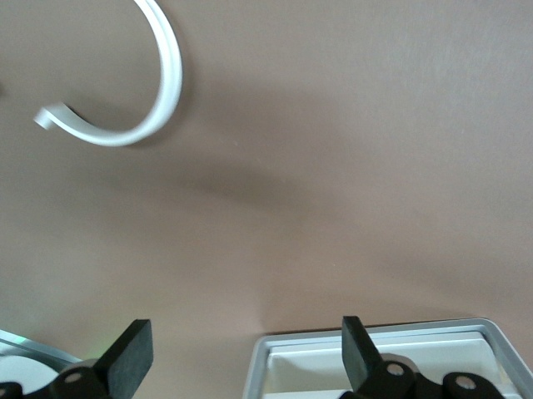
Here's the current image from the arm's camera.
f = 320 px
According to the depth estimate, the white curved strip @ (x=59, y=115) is 33.3 cm from the camera.
